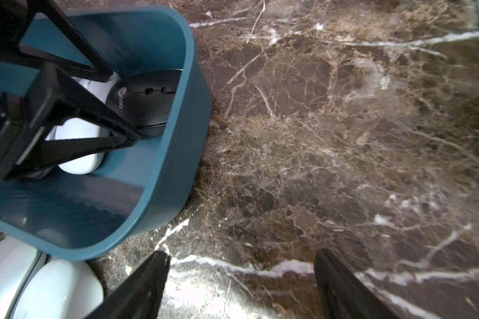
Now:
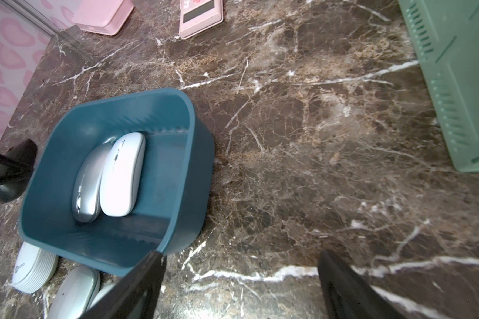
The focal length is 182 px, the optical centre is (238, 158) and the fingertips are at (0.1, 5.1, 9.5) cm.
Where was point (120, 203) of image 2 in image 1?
[82, 158]
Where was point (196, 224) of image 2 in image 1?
[180, 199]
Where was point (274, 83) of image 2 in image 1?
[296, 36]
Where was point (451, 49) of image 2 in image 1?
out of view
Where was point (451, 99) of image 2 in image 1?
out of view
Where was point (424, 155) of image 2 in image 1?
[475, 148]
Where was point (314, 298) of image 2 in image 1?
[318, 301]
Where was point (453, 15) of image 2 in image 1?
out of view
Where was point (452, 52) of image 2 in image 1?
out of view
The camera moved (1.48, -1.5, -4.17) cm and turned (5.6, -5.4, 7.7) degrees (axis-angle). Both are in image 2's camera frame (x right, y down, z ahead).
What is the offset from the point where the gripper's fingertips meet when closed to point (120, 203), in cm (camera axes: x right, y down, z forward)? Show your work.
Match in image 1: (82, 158)
Lens distortion: small
With the camera's turn undone = (82, 158) rotated by (-5.6, 5.4, -7.7) degrees = (111, 194)
Parallax in x = 111 − 120 = -9 px, too small to triangulate
Depth ≈ 23.2 cm
Right of the camera ≈ -15.0 cm
Down from the camera ≈ 5.4 cm
Offset = (right, down, depth) − fingertips = (-15.0, 5.4, 23.2) − (0.1, 5.1, 9.5) = (-15.1, 0.3, 13.7) cm
Between the fingers? no
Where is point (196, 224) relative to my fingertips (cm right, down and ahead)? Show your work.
Match in image 1: (180, 199)
Lens distortion: small
With the camera's turn undone = (180, 199) rotated by (-5.6, 5.4, -7.7) degrees = (204, 223)
Parallax in x = 204 − 196 = 8 px, too small to triangulate
Depth ≈ 17.9 cm
Right of the camera ≈ -4.1 cm
Down from the camera ≈ 6.1 cm
Offset = (right, down, depth) − fingertips = (-4.1, 6.1, 17.9) − (0.1, 5.1, 9.5) = (-4.2, 1.0, 8.4) cm
Between the fingers? no
